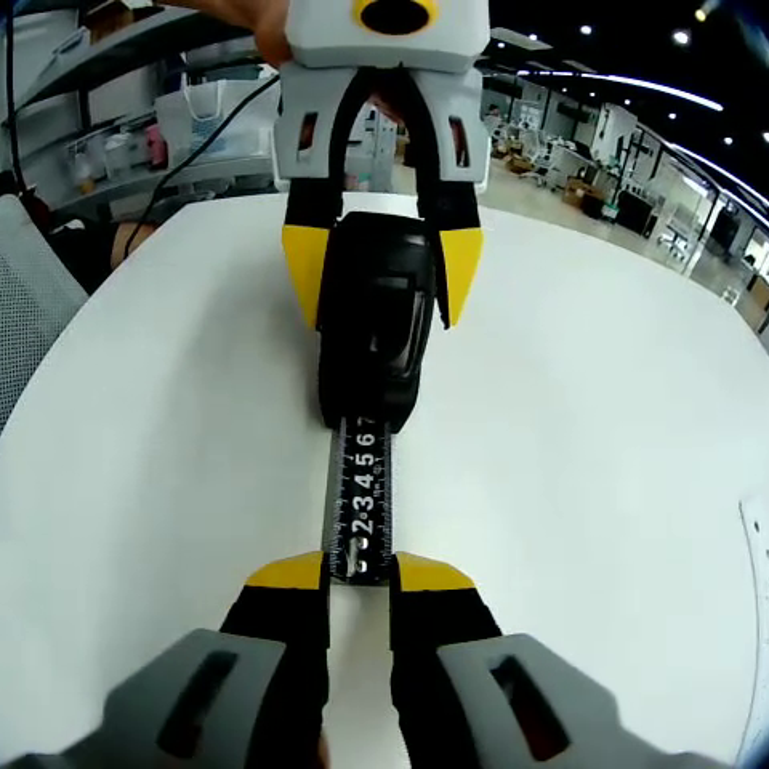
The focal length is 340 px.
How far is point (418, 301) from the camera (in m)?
0.123
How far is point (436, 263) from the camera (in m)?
0.143
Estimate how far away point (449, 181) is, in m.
0.125
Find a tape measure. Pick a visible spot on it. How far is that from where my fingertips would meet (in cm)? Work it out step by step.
Where the fingertips would meet: at (376, 548), depth ≈ 12.5 cm
Tape measure: at (361, 476), depth ≈ 13.4 cm
Forward = object depth - fingertip depth = 13.4 - 12.5 = 0.9 cm
Right of the fingertips ≈ -0.6 cm
Down from the fingertips ≈ -2.8 cm
Distance = √(forward² + right² + down²) = √(0.9² + (-0.6)² + (-2.8)²) = 3.0 cm
